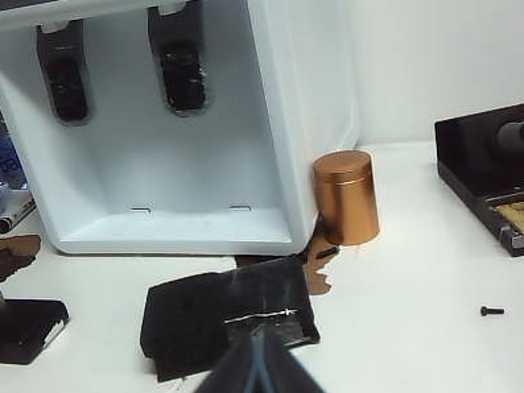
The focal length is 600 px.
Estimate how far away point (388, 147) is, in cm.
62.4
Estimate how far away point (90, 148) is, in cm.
53.7
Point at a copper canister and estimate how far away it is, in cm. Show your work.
Location: (342, 177)
Endpoints: (339, 152), (351, 244)
Size in pixels = √((351 - 339)² + (244 - 152)²) = 93 px
Real size ≈ 7.2 cm
Depth = focal length × real size / size in pixels = 600 × 7.2 / 93 = 46.5 cm
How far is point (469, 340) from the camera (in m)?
0.345
